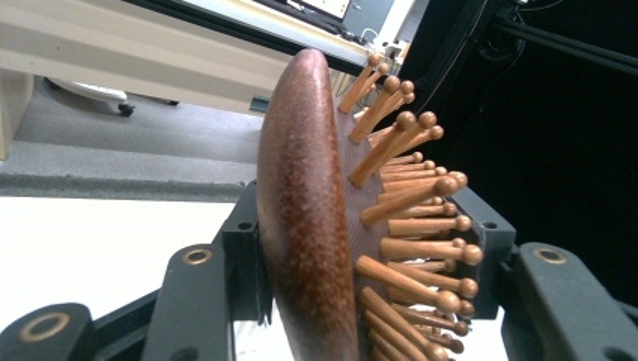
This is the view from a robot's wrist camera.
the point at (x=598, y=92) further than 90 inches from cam No.
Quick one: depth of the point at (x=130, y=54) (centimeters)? 107.0 centimeters.
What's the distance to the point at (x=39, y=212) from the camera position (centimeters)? 28.1 centimeters.
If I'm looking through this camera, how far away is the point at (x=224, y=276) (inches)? 2.8 inches.
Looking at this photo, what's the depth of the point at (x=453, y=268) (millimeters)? 83 millimeters.
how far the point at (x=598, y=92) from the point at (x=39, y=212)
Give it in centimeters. 133.3 centimeters.
